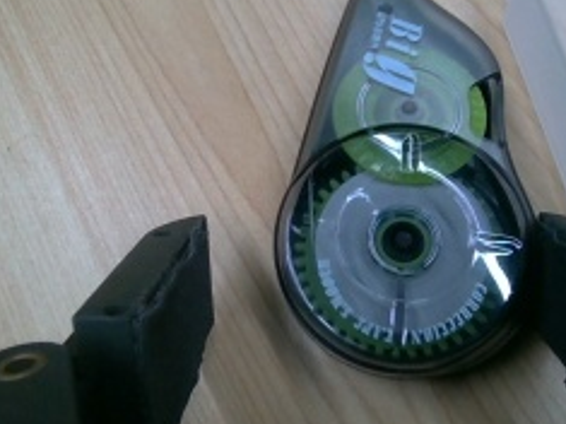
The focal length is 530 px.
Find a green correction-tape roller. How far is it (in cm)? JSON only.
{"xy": [408, 218], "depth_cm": 9.9}
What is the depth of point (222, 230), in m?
0.113
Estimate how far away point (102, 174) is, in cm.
11.8
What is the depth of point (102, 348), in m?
0.062
